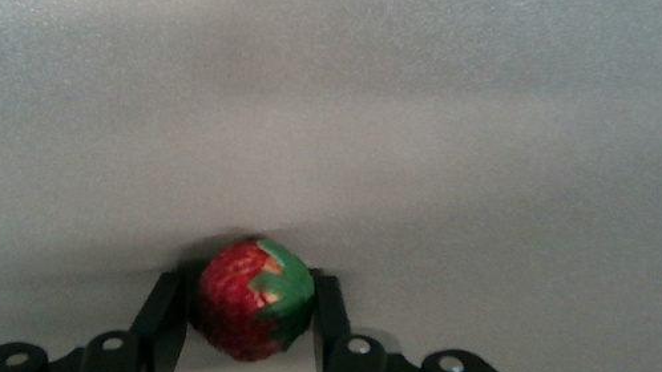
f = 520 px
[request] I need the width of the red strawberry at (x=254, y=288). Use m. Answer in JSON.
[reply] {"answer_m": 0.033}
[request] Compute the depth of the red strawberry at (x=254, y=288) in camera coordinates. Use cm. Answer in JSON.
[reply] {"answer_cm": 13.6}
